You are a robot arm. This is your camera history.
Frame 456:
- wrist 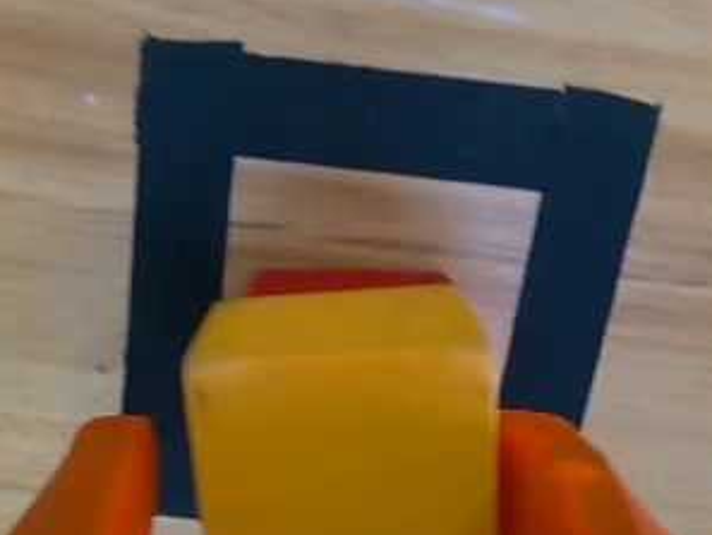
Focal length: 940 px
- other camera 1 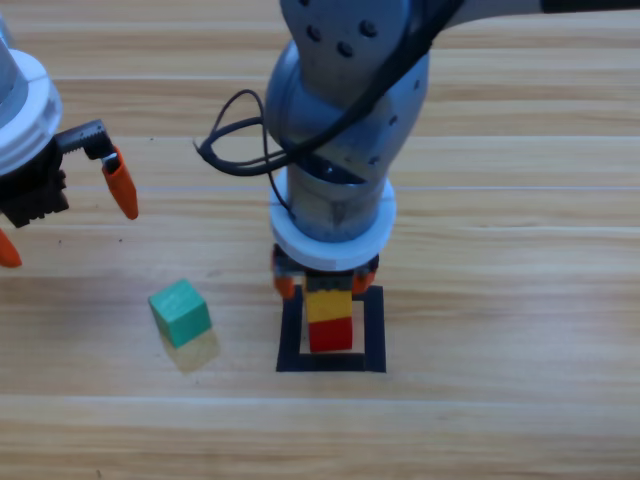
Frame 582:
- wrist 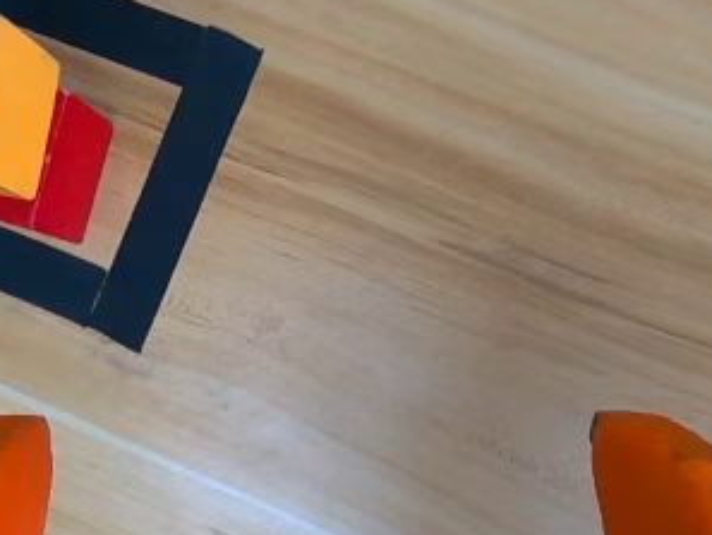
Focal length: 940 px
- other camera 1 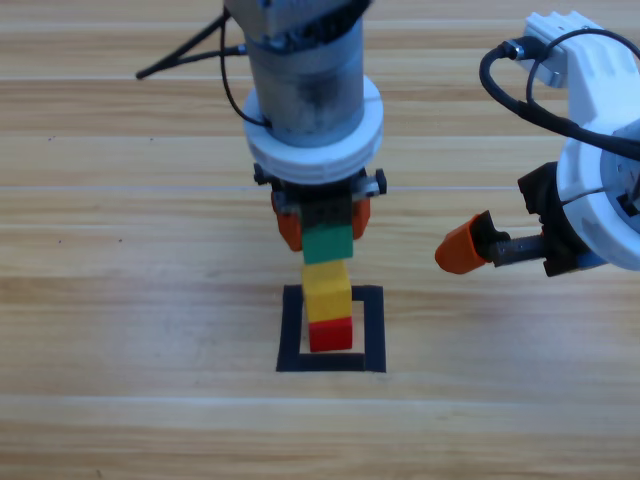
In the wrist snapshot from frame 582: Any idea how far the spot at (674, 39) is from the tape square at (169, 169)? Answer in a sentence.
From the spot at (674, 39) to the tape square at (169, 169) it is 15.6 cm.
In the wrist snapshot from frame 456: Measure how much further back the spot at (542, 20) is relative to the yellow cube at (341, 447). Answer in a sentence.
From the camera, the spot at (542, 20) is more distant than the yellow cube at (341, 447) by 6.8 cm.
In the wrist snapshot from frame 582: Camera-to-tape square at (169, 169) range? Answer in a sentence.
The camera sees the tape square at (169, 169) at a depth of 30.1 cm.
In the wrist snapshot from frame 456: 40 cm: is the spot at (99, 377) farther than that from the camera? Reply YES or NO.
NO
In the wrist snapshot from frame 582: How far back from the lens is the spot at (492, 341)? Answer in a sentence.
The spot at (492, 341) is at a depth of 28.9 cm.
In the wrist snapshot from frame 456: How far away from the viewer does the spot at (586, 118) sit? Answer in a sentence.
Along the camera's viewing axis, the spot at (586, 118) is 19.4 cm out.
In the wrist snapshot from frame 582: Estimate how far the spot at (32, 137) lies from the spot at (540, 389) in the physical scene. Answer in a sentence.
The segment joining the spot at (540, 389) and the spot at (32, 137) has a length of 16.3 cm.
